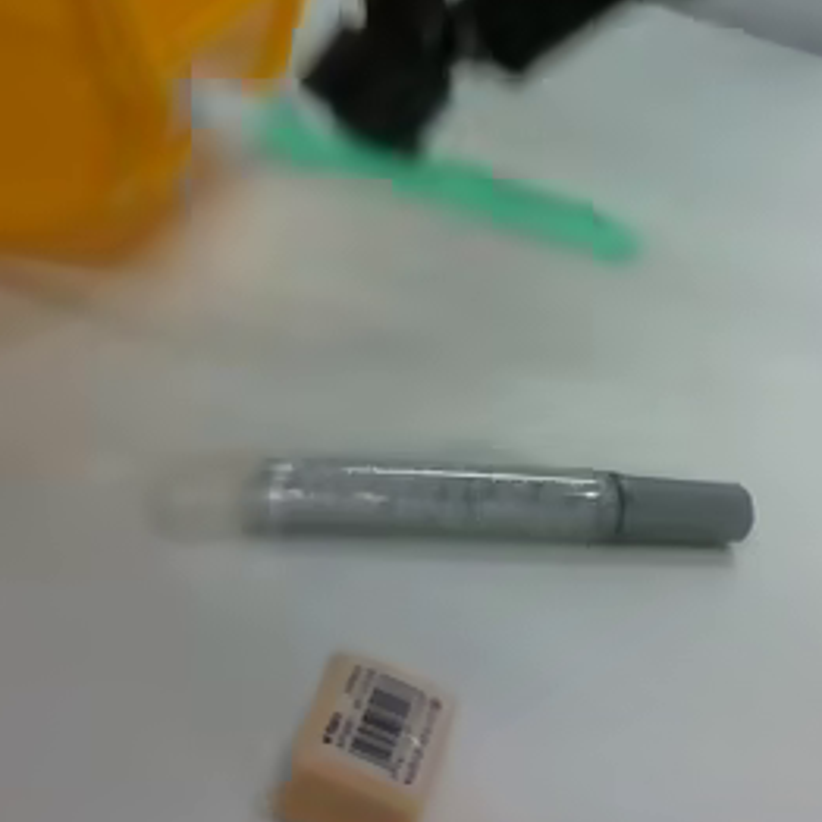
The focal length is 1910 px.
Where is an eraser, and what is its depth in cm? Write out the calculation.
Position in the image: (378, 723)
Endpoints: (298, 734), (434, 782)
Apparent size = sqrt((434 - 298)^2 + (782 - 734)^2) = 144 px
True size ≈ 2.2 cm
Depth = focal length * true size / apparent size = 1910 * 2.2 / 144 = 29.2 cm
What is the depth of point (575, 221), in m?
0.56
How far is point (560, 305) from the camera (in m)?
0.50
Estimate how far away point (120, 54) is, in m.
0.41
